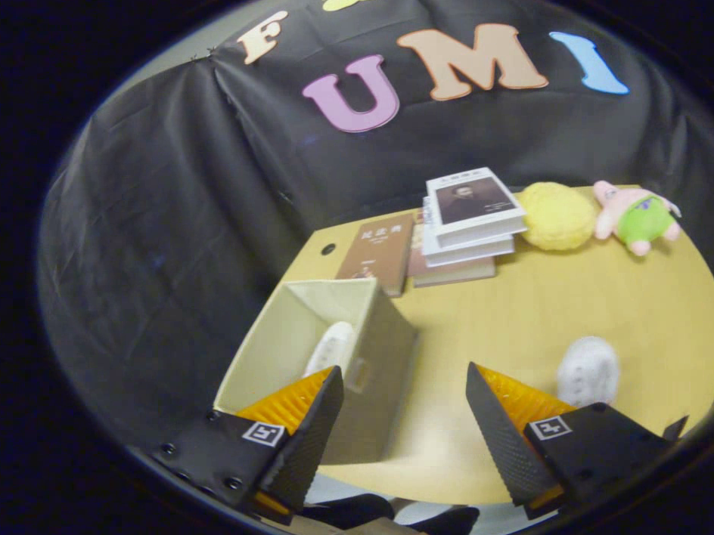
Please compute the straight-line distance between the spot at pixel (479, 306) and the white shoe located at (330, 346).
Approximately 27.2 cm.

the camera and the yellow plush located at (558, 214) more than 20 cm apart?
Yes.

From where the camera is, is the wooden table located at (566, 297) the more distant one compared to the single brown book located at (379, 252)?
No.

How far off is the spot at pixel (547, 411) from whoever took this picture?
Approximately 6.2 cm.

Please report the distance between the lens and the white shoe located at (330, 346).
Approximately 41.5 cm.

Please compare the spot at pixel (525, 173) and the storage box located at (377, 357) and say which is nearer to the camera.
The storage box located at (377, 357).

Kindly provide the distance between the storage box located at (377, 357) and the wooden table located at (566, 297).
Approximately 32.1 cm.

